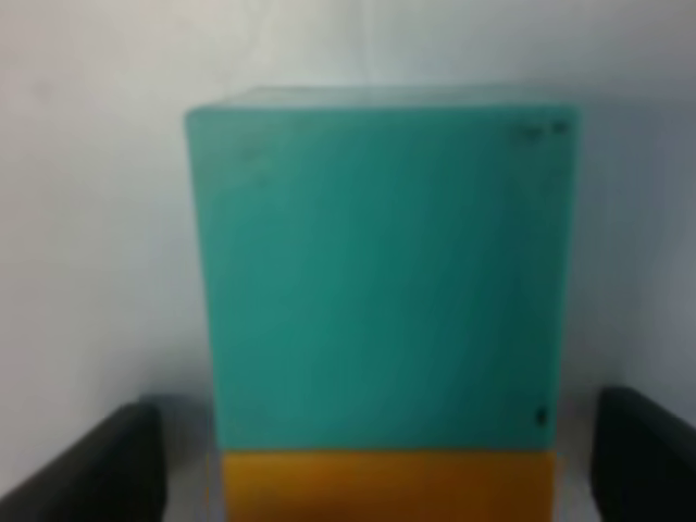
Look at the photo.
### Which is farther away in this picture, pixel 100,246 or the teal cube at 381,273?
Pixel 100,246.

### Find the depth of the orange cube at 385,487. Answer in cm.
9.2 cm.

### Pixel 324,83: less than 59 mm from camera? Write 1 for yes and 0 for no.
0

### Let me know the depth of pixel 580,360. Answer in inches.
4.6 in.

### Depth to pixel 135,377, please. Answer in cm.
11.5 cm.

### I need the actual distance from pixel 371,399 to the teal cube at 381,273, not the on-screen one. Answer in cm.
1.8 cm.

